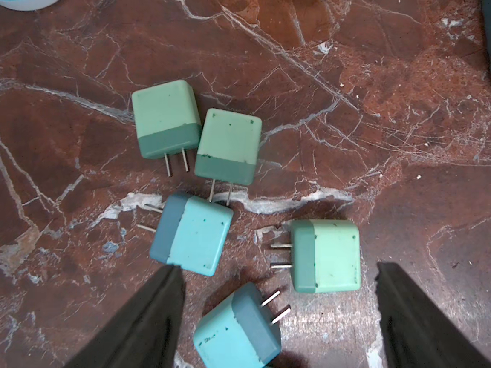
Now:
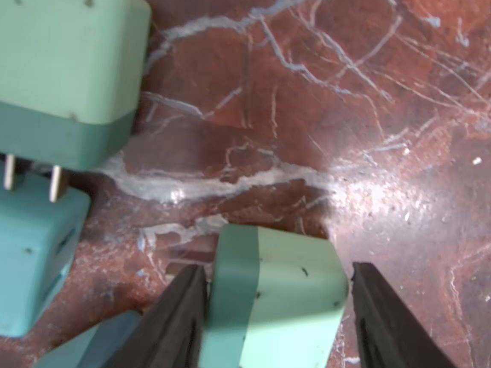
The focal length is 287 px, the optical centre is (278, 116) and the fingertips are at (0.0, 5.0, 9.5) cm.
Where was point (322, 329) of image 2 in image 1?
[351, 254]
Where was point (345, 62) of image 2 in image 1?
[342, 136]
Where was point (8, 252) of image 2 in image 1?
[214, 224]
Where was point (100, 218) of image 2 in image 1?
[236, 225]
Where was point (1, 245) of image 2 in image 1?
[212, 220]
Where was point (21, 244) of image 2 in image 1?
[220, 220]
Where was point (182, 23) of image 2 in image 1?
[272, 128]
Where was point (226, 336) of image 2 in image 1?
[306, 270]
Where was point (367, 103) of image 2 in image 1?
[356, 153]
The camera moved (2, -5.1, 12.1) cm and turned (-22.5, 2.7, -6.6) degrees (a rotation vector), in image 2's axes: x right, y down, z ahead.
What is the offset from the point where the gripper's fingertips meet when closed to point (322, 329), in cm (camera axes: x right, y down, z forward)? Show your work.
In image 1: (351, 254)
Lens distortion: small
With the camera's turn undone = (351, 254) rotated by (22.5, -2.7, 6.6) degrees = (322, 137)
Parallax in y = 137 − 329 = -192 px
Pixels from centre = 137 − 116 = 21 px
Depth = (focal length × move down − pixels from centre × move ahead) ÷ parallax = (287 × (-5.1) − 21 × 12.1) ÷ (-192) = (-1463.7 − 254.1) ÷ (-192) = -1717.8 ÷ (-192) = 8.9 cm
Right of the camera ≈ 1.4 cm
Down from the camera ≈ 6.2 cm
Offset = (right, down, depth) − fingertips = (1.4, 6.2, 8.9) − (0.0, 5.0, 9.5) = (1.4, 1.2, -0.6) cm
Between the fingers? yes
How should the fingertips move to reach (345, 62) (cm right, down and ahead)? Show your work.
In image 1: (342, 136)
Lens distortion: small
With the camera's turn undone = (342, 136) rotated by (22.5, -2.7, 6.6) degrees = (334, 27)
Parallax in y = 27 − 62 = -35 px
Pixels from centre = 27 − 116 = -89 px
Depth = (focal length × move down − pixels from centre × move ahead) ÷ parallax = (287 × (-5.1) − (-89) × 12.1) ÷ (-35) = (-1463.7 − (-1076.9)) ÷ (-35) = -386.8 ÷ (-35) = 11.1 cm
Right of the camera ≈ 2.5 cm
Down from the camera ≈ -1.9 cm
Offset = (right, down, depth) − fingertips = (2.5, -1.9, 11.1) − (0.0, 5.0, 9.5) = (2.5, -6.9, 1.6) cm
Between the fingers? no
